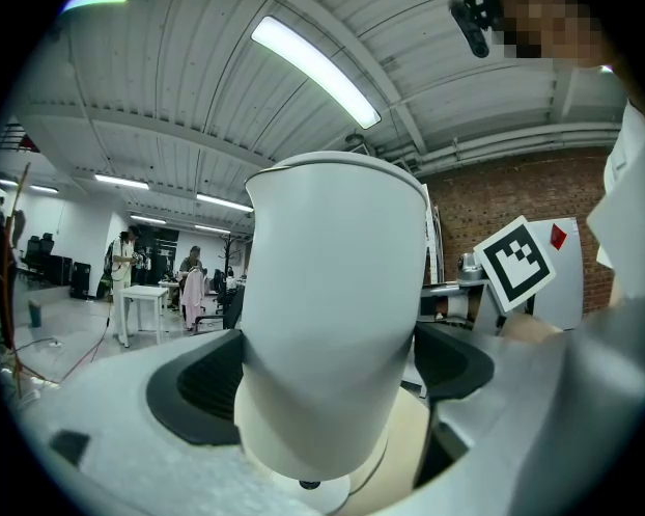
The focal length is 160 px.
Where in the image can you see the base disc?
(323, 498)

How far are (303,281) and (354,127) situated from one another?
227.1 cm

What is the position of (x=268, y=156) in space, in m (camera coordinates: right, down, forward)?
(-0.869, -1.607, 2.152)

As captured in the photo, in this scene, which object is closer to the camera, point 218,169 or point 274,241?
point 274,241

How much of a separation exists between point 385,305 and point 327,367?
0.159 feet

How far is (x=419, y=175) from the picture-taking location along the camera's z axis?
6.117ft

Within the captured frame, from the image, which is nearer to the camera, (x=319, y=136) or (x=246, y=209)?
(x=319, y=136)

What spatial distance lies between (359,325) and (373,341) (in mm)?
14

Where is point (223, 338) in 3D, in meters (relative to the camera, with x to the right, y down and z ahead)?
(-0.064, 0.052, 0.086)

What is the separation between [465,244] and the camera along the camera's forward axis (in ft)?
4.846

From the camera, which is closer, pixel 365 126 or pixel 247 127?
pixel 365 126

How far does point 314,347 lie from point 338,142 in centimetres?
240.9

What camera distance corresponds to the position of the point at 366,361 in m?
0.081

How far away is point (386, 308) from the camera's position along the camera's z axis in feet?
0.268

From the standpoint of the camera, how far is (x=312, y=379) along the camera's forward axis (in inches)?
3.17

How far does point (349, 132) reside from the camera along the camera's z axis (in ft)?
5.315

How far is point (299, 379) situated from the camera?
0.265ft

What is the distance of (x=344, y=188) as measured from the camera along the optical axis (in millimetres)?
80
